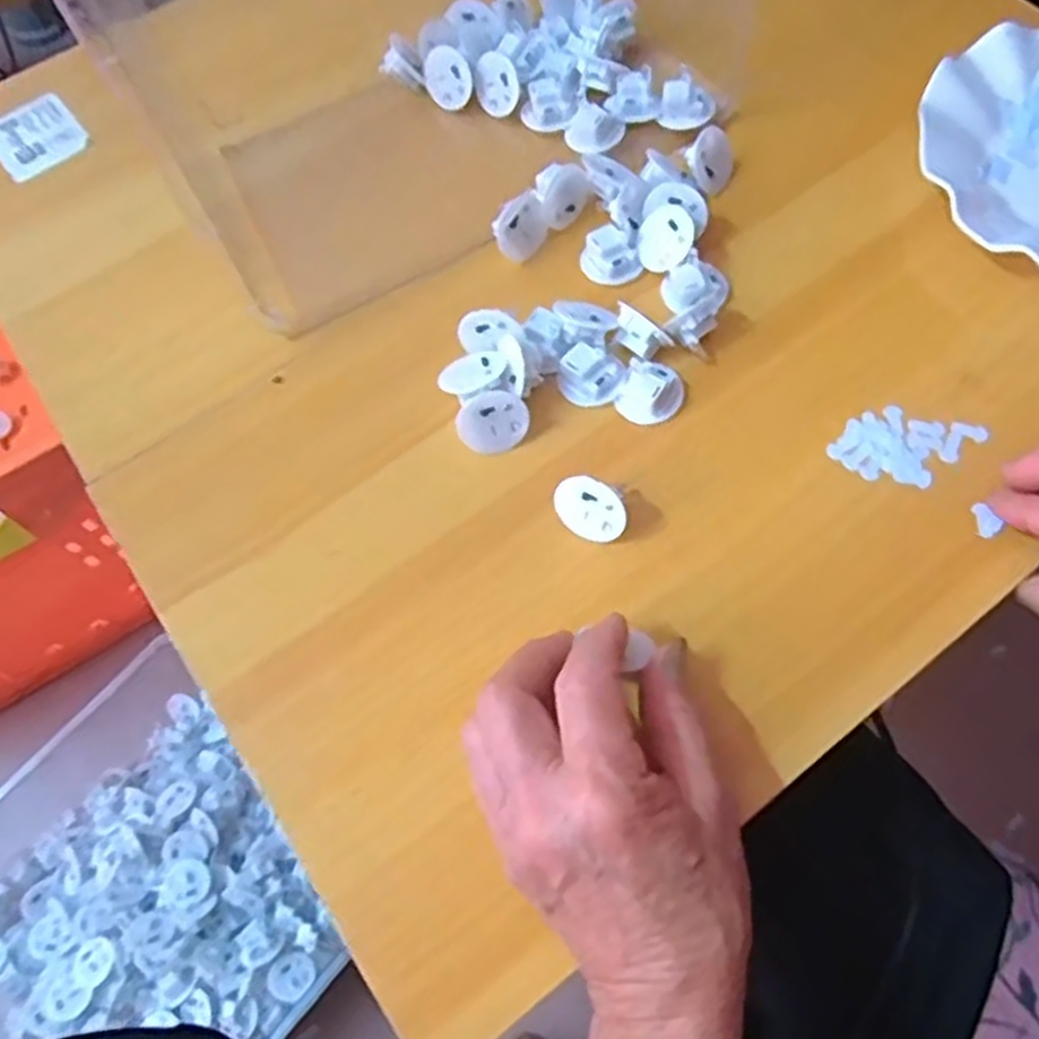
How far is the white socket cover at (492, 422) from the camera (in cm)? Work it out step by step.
Endpoints: (454, 422), (530, 422)
Real size ≈ 3.5 cm
Apparent size = 530 - 454 = 76 px
Focal length ≈ 880 px
Distance = focal length × real size / apparent size = 880 × 3.5 / 76 = 40.5 cm
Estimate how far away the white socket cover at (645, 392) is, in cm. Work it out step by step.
Endpoints: (662, 364), (637, 425)
Real size ≈ 3.1 cm
Apparent size = √((662 - 637)² + (425 - 364)²) = 66 px
Distance = focal length × real size / apparent size = 880 × 3.1 / 66 = 41.3 cm
